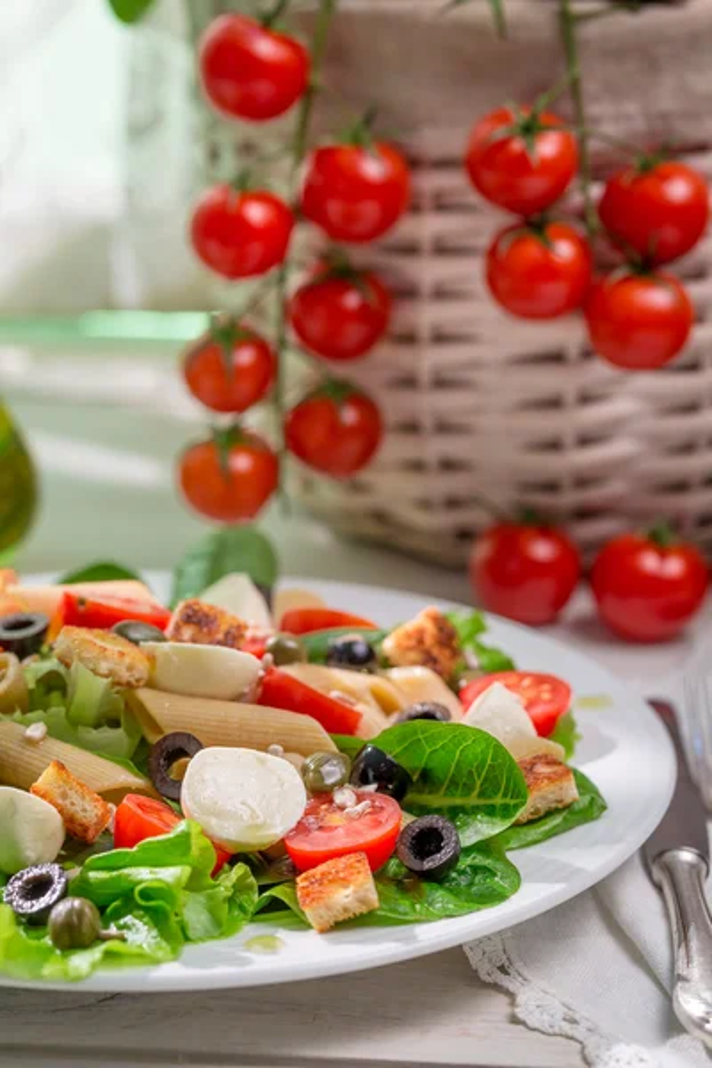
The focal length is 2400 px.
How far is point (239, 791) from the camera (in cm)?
50.7
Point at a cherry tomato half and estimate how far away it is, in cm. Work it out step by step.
Pixel: (344, 832)
Edges: (285, 842), (399, 821)
Size in the image = sqrt((399 - 285)**2 + (842 - 821)**2) = 116 px
Actual size ~ 2.4 cm
Distance from the camera = focal length * actual size / size in the image = 2400 * 2.4 / 116 = 49.7 cm
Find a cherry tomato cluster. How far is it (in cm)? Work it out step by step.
Pixel: (315, 305)
Edges: (248, 518), (294, 38)
Size in the image = sqrt((294 - 248)**2 + (518 - 38)**2) = 482 px
Actual size ~ 14.0 cm
Distance from the camera = focal length * actual size / size in the image = 2400 * 14.0 / 482 = 69.7 cm
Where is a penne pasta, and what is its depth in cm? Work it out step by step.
Pixel: (226, 723)
Edges: (129, 705), (331, 741)
Size in the image = sqrt((331 - 129)**2 + (741 - 705)**2) = 205 px
Actual size ~ 4.7 cm
Distance from the camera = focal length * actual size / size in the image = 2400 * 4.7 / 205 = 55.0 cm
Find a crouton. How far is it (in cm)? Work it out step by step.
Pixel: (104, 655)
Edges: (57, 638), (150, 671)
Size in the image = sqrt((150 - 57)**2 + (671 - 638)**2) = 99 px
Actual size ~ 2.2 cm
Distance from the camera = focal length * actual size / size in the image = 2400 * 2.2 / 99 = 53.3 cm
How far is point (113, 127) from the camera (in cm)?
90.4
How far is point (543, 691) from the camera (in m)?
0.588
